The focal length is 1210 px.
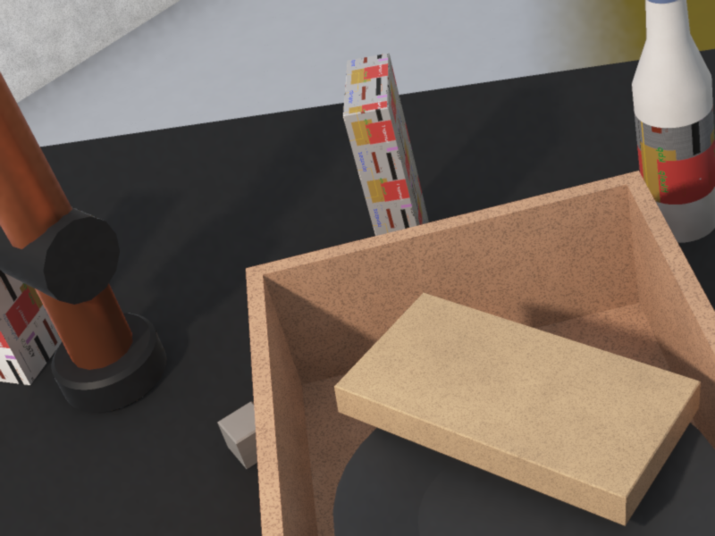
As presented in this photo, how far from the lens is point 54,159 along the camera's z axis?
4.385 ft

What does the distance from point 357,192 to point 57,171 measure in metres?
0.36

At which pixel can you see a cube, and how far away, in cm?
[241,434], 89.8 cm

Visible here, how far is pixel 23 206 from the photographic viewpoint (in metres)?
0.88

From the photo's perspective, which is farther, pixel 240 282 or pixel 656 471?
pixel 240 282

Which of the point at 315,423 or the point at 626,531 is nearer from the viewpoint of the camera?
the point at 626,531

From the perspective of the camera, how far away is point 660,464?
0.71 metres

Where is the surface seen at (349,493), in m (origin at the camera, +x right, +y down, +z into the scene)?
(-0.005, 0.138, 0.736)

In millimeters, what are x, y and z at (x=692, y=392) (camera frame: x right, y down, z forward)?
(202, 75, 730)

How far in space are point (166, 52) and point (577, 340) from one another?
2577 mm

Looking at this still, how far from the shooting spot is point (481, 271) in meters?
0.92

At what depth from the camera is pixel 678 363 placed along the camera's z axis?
33.54 inches

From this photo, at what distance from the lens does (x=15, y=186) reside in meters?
0.87

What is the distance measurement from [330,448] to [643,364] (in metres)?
0.26

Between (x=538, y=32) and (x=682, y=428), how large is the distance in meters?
2.35

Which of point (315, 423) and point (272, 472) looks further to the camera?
point (315, 423)

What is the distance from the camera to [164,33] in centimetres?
342.3

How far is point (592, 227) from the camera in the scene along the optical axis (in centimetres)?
90.1
